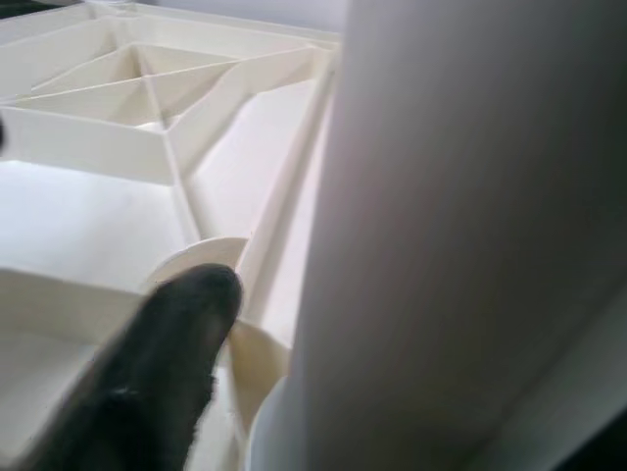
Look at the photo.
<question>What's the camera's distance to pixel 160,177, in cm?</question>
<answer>22.8 cm</answer>
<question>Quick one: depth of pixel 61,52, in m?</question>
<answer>0.348 m</answer>
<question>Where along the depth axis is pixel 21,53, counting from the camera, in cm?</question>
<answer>32.5 cm</answer>
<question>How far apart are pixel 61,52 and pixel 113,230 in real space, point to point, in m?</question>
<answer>0.253 m</answer>
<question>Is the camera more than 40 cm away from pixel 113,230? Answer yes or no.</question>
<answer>No</answer>
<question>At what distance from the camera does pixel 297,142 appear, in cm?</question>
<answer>28.4 cm</answer>
